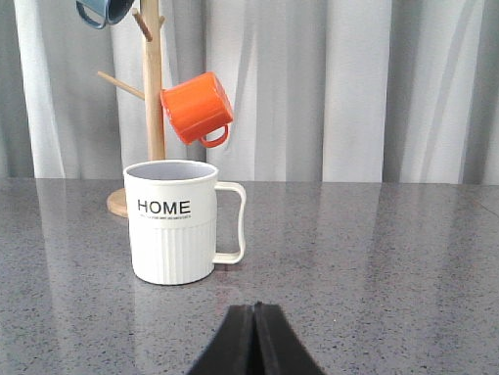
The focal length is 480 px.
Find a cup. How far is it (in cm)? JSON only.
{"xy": [170, 193], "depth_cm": 39.3}
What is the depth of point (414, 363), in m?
0.327
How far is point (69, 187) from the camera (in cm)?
71.0
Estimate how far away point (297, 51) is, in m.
0.714
